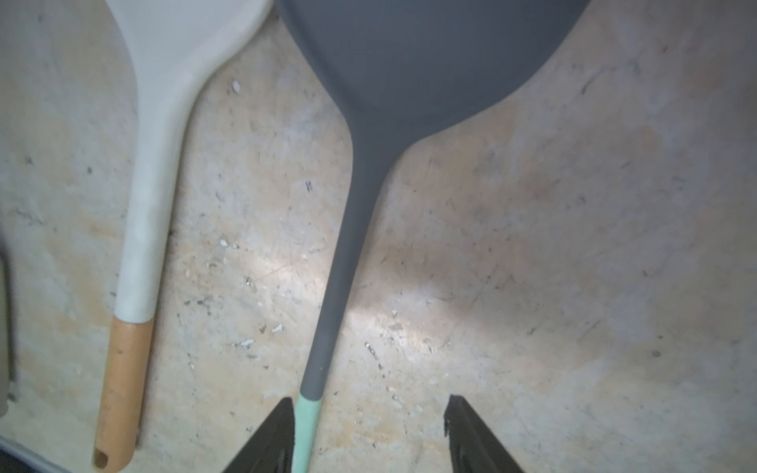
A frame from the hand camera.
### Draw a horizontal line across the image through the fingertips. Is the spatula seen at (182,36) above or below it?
Above.

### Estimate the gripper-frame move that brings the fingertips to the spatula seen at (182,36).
76 mm left, 112 mm up, 64 mm forward.

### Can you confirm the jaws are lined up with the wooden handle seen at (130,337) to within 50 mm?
Nope.

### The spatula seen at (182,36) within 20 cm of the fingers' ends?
Yep.

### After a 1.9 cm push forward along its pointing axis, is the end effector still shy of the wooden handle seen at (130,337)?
Yep.

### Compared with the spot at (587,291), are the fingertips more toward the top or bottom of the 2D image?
Bottom.

